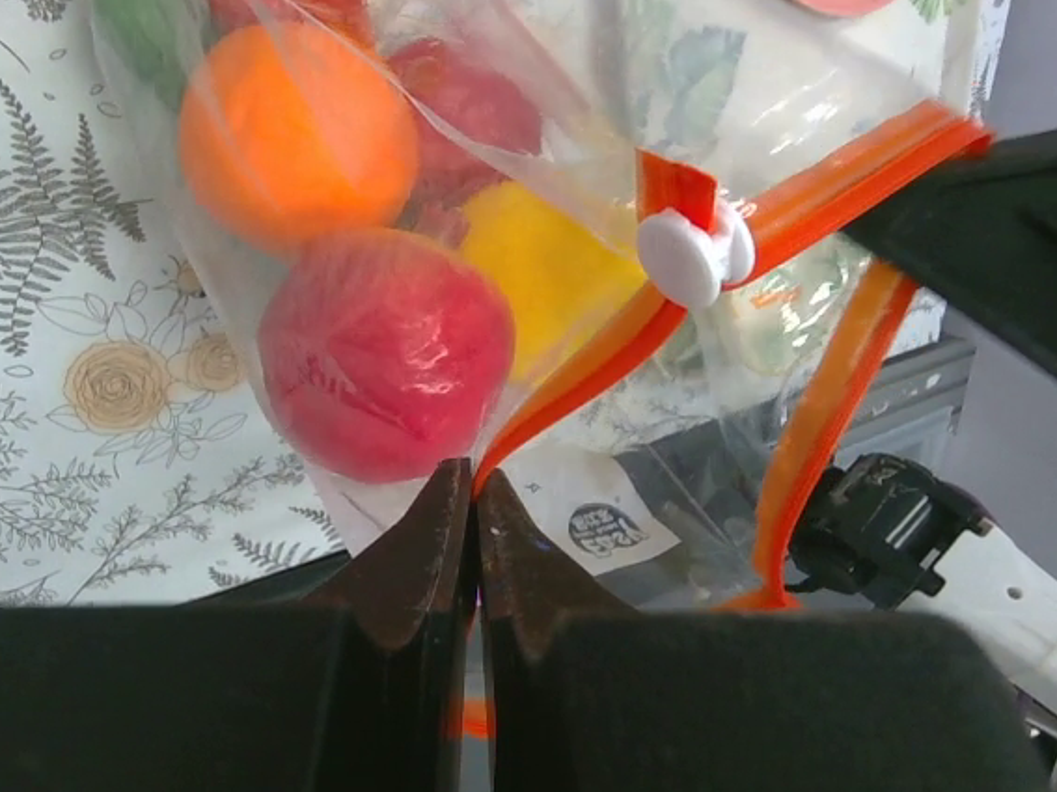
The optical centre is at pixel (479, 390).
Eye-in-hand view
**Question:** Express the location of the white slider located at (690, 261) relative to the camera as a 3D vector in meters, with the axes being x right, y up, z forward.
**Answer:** 0.038, 0.023, 0.131

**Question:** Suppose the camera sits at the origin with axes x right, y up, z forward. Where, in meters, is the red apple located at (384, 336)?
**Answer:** -0.025, 0.014, 0.190

